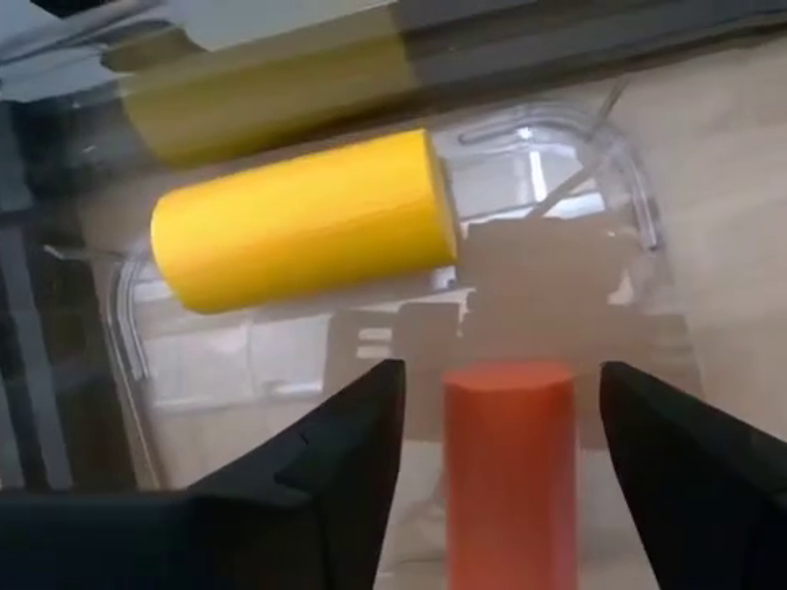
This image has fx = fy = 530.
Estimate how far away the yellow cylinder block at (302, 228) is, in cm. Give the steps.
Actual size ≈ 2.5 cm
Edge pixels: (286, 161), (318, 292)
Size in the image = √((318 - 286)² + (292 - 161)²) = 135 px
Depth = focal length × actual size / size in the image = 530 × 2.5 / 135 = 9.8 cm
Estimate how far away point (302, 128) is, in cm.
11.4
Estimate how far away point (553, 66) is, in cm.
11.5
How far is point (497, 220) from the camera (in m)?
0.123
